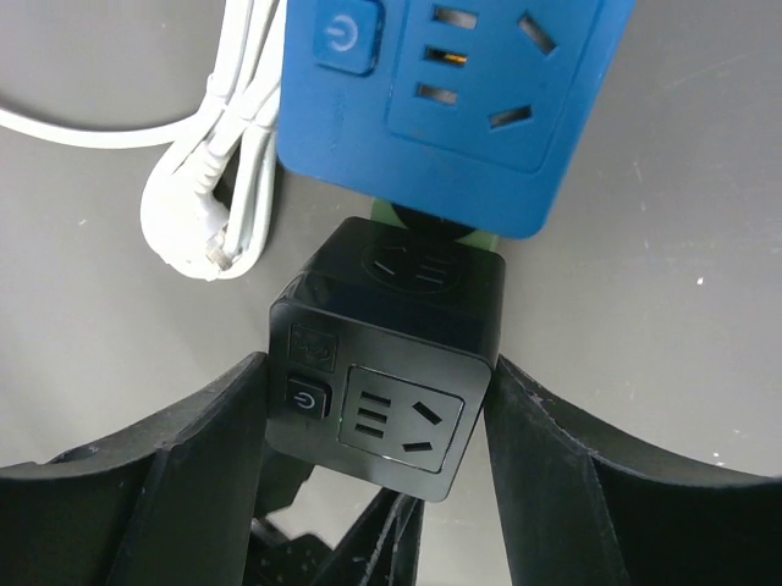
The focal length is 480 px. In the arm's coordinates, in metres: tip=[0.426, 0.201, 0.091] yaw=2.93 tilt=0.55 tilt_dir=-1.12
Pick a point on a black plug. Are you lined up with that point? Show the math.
Black plug: at (384, 344)
Spot straight below the gripper: (379, 362)
Offset right in the picture: about 0.010 m
Offset up in the picture: about 0.022 m
Picture right, in the arm's axes = (cos(yaw), sin(yaw)) = (cos(2.93), sin(2.93)) = (-0.978, 0.210)
Picture up, in the arm's axes = (-sin(yaw), cos(yaw)) = (-0.210, -0.978)
Move = offset right * picture right + offset up * picture up = 0.010 * (-0.978, 0.210) + 0.022 * (-0.210, -0.978) = (-0.014, -0.019) m
Target = tip + move = (0.426, 0.201) + (-0.014, -0.019) = (0.412, 0.182) m
Length of the move = sqrt((-0.014)^2 + (-0.019)^2) = 0.024 m
Lined up (within 0.02 m)? 0.024 >= 0.02, so no
